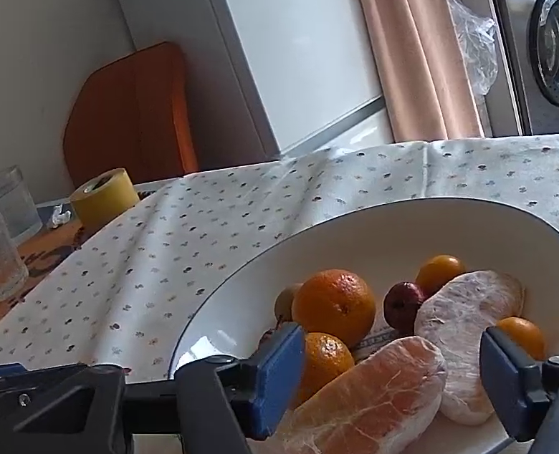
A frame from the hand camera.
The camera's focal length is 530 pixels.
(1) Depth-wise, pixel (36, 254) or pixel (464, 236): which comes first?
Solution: pixel (464, 236)
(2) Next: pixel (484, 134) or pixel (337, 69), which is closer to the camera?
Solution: pixel (337, 69)
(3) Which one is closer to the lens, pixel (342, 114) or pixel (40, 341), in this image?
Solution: pixel (40, 341)
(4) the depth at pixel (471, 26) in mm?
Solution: 1316 mm
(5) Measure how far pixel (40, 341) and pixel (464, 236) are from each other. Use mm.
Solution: 355 mm
